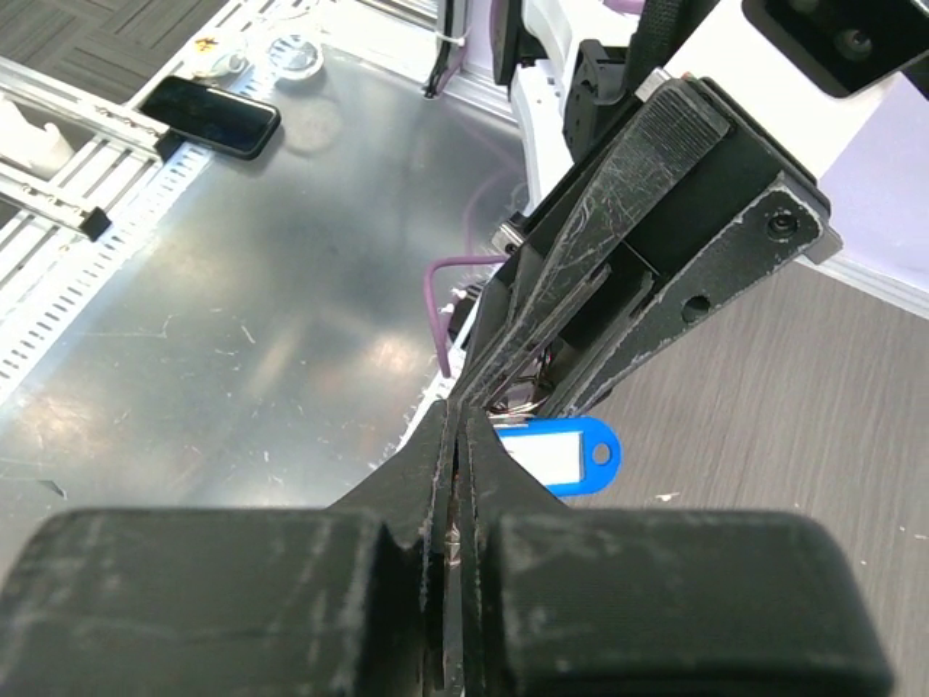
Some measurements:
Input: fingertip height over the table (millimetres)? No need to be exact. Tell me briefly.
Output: The drop is 372 millimetres.
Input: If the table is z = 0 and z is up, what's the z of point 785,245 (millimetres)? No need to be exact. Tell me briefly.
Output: Its height is 388 millimetres.
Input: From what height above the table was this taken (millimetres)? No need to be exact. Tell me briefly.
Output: It's 517 millimetres up.
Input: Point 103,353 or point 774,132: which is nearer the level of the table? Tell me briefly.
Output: Point 103,353 is lower.
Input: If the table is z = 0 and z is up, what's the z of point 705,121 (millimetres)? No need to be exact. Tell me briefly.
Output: Its height is 403 millimetres.
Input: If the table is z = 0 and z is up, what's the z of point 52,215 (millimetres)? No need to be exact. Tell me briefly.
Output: Its height is 24 millimetres.
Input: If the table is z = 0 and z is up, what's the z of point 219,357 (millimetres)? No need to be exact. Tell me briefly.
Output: Its height is 0 millimetres.
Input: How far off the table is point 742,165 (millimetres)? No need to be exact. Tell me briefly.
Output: It's 391 millimetres up.
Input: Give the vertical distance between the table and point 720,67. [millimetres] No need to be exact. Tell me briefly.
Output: Its height is 401 millimetres.
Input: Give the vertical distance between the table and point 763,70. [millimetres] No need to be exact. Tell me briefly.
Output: It's 403 millimetres up.
